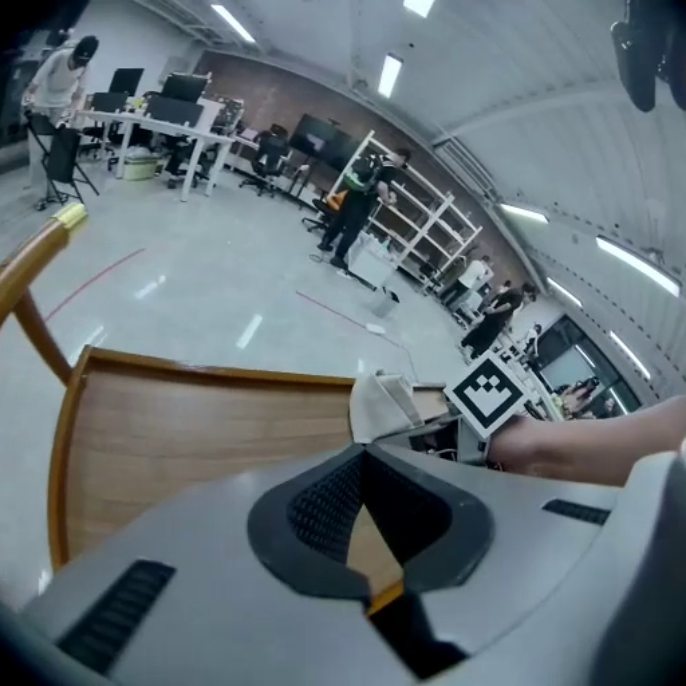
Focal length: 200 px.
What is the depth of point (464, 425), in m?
0.187
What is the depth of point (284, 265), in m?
1.760
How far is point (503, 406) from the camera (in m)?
0.168
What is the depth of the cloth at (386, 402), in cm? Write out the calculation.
True size ≈ 9.1 cm
Edge pixels: (350, 414), (412, 394)
Size in the image = sqrt((412 - 350)^2 + (414 - 394)^2) = 65 px
Distance = focal length * true size / size in the image = 200 * 9.1 / 65 = 28.0 cm
